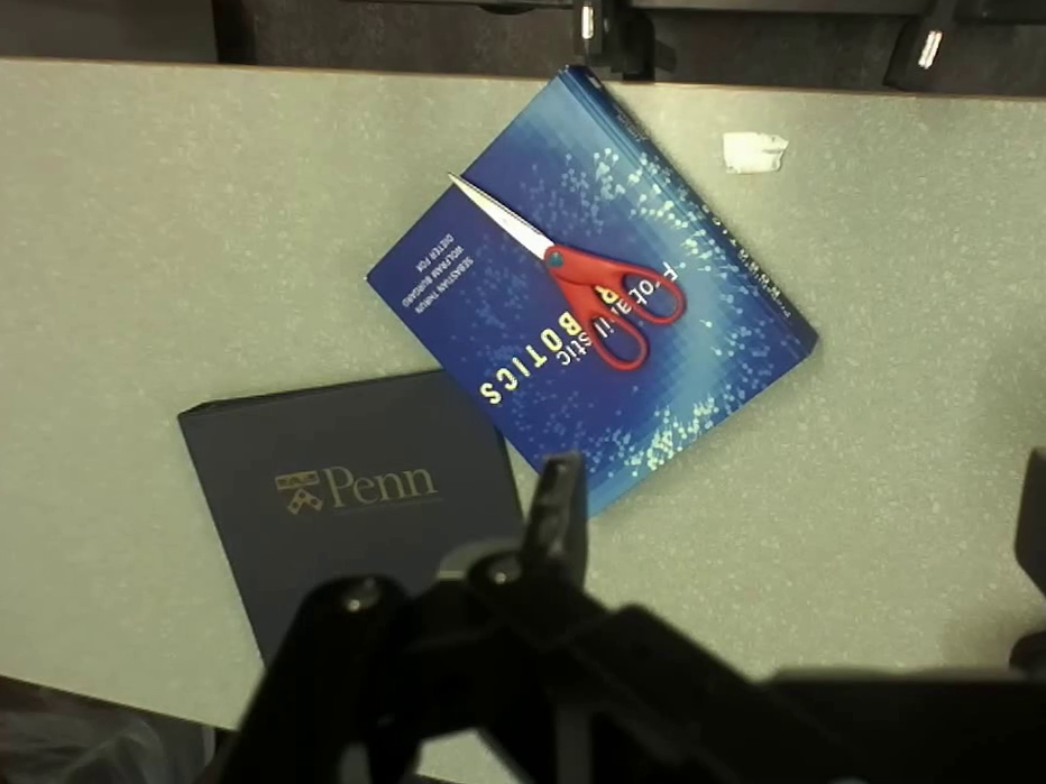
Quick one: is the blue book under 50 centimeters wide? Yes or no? yes
